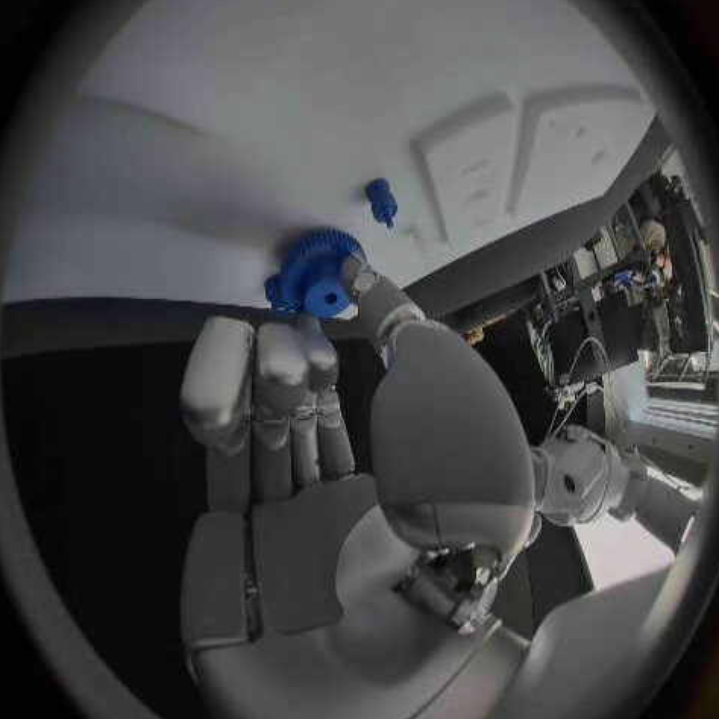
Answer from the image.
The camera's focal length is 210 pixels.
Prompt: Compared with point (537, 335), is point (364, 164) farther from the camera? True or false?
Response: false

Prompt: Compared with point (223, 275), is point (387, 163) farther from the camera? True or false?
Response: false

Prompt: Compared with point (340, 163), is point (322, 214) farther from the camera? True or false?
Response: true

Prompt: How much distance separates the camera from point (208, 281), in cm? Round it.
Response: 11 centimeters

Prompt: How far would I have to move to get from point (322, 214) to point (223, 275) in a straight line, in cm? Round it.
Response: 7 centimeters

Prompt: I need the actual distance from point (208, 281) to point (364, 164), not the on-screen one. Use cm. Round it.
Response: 11 centimeters

